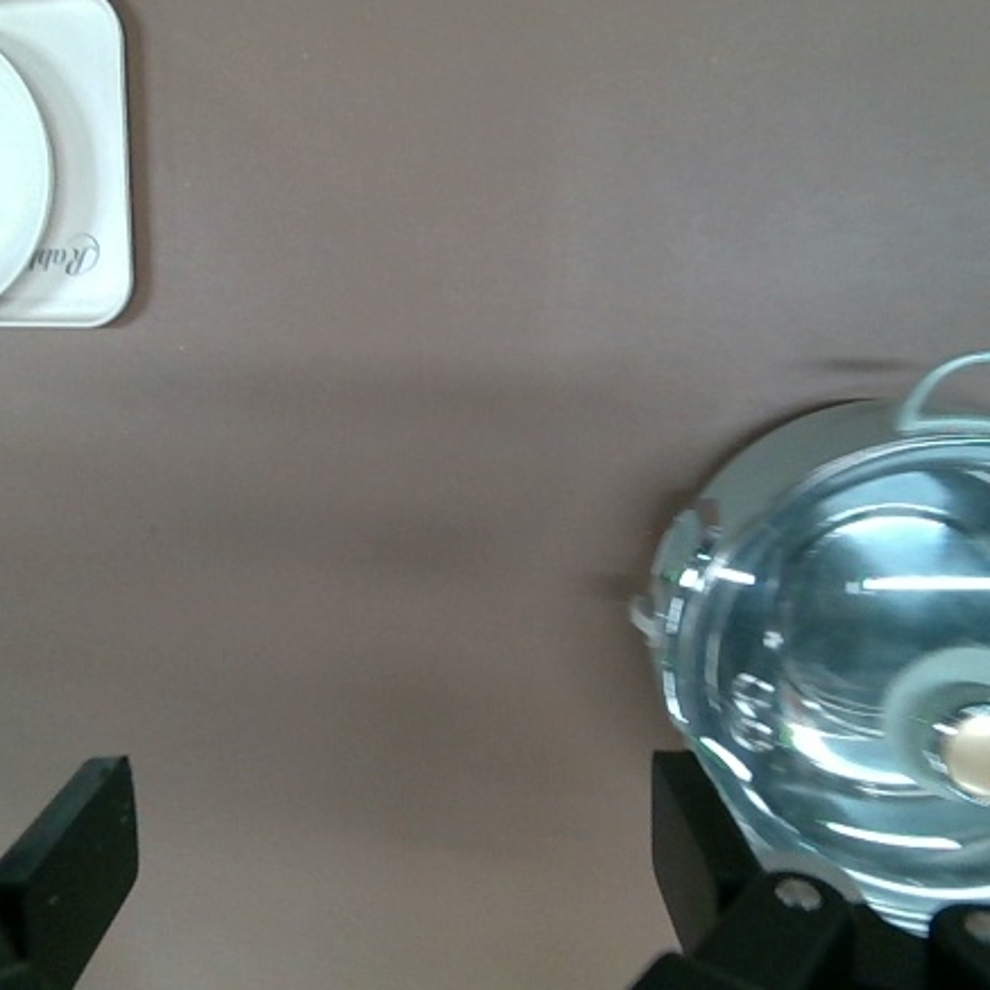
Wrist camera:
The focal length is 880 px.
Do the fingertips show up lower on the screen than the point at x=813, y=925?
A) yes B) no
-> B)
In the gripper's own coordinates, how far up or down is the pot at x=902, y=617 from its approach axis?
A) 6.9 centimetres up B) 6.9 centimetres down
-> B)
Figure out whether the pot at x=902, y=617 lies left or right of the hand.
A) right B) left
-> A)
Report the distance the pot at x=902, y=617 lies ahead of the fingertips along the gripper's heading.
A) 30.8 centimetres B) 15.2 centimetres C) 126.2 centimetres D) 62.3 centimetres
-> A)
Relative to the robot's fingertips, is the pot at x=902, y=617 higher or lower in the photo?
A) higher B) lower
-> A)
